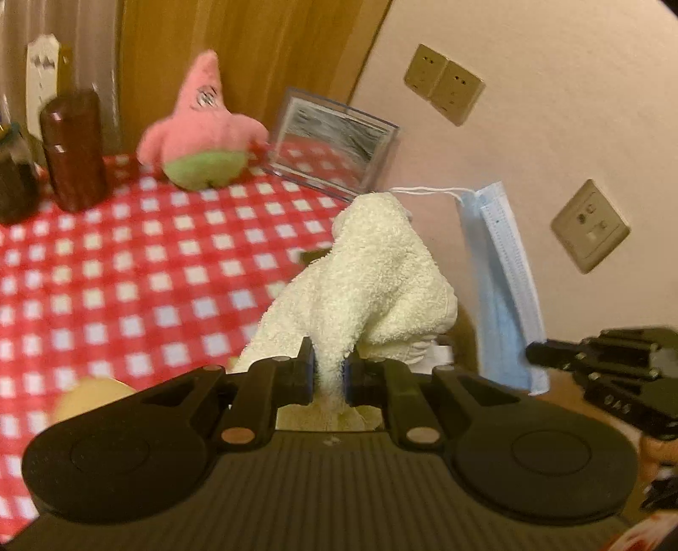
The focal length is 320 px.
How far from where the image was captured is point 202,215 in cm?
47.9

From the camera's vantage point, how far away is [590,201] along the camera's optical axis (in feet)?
0.891

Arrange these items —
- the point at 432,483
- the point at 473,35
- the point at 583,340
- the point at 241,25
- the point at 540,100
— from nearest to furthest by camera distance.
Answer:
the point at 432,483 < the point at 583,340 < the point at 540,100 < the point at 473,35 < the point at 241,25

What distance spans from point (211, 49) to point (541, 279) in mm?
635

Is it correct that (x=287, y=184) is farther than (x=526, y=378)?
Yes

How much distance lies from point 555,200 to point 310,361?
0.373 m

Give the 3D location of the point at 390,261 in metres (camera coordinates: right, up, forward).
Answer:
(0.028, 0.003, 0.146)

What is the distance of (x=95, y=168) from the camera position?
0.387m

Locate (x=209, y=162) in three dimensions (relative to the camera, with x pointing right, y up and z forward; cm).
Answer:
(-19.2, 16.9, 45.8)

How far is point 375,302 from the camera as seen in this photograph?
137 mm

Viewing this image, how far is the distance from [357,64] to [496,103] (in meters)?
0.345

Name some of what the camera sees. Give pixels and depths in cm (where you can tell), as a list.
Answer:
- red checked table [127,276]: 37.5 cm
- dark brown canister [74,148]: 32.7 cm
- clear acrylic box [335,144]
- jar [15,178]
- cream terry towel [373,280]: 13.8 cm
- pink starfish plush [199,127]: 42.6 cm

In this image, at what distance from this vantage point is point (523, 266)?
0.193 meters

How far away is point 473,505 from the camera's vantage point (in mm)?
39

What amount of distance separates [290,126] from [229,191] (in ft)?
0.528

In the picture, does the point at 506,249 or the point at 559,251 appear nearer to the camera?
the point at 506,249

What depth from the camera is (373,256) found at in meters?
0.142

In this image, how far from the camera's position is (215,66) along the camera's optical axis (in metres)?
0.437
